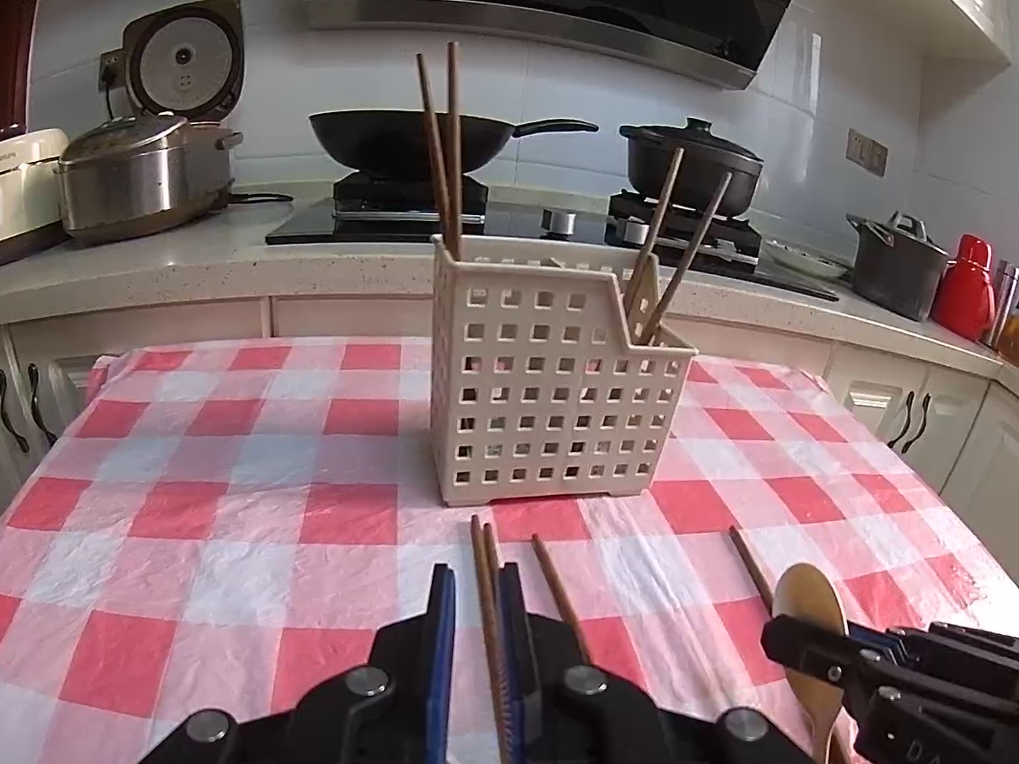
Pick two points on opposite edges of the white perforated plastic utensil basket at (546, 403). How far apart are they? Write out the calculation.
True size: about 16.1 cm
Opposite edges: (561, 494), (566, 243)
Size in the image = sqrt((566 - 561)^2 + (494 - 243)^2) = 251 px
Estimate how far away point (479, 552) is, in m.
0.283
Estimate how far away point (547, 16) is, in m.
0.701
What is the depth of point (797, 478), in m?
0.378
